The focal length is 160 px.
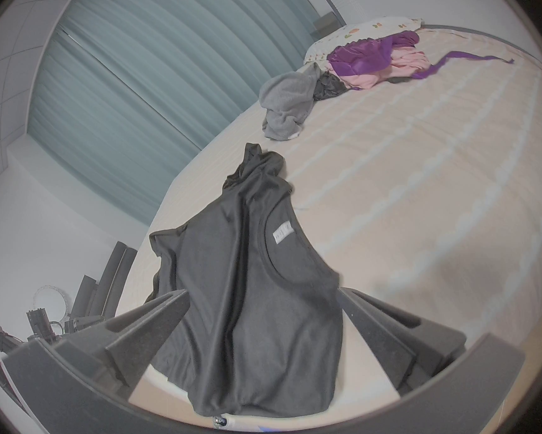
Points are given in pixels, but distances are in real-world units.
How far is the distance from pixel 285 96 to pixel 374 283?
0.437 m

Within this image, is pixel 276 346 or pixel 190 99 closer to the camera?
pixel 276 346

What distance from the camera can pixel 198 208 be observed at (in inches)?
19.30

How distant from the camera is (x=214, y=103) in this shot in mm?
1234

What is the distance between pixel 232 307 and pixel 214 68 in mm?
1646

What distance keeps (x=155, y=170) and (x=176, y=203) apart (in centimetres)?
130.4

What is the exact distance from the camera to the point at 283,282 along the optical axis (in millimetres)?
185

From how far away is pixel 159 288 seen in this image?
368mm

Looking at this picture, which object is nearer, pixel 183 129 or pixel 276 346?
pixel 276 346

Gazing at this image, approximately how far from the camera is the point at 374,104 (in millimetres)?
253

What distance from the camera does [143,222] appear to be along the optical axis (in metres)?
2.156

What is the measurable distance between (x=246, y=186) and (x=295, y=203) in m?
0.134

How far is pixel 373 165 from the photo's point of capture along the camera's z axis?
0.197m

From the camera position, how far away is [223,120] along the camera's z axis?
136.5 cm

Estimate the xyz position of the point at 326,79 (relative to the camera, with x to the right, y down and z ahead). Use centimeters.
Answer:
(16.8, -39.3, 36.8)

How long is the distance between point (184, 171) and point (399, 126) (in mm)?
1402

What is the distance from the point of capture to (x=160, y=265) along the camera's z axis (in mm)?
428

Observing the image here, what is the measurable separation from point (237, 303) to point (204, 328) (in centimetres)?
8.1

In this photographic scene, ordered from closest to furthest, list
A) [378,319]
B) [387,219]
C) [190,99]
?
[378,319]
[387,219]
[190,99]

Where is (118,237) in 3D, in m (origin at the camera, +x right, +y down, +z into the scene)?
(-2.134, 0.306, 1.715)

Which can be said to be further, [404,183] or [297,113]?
[297,113]

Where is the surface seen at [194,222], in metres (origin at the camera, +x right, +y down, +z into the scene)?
(-0.219, 0.016, 0.438)

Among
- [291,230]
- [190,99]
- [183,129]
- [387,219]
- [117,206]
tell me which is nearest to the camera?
[387,219]
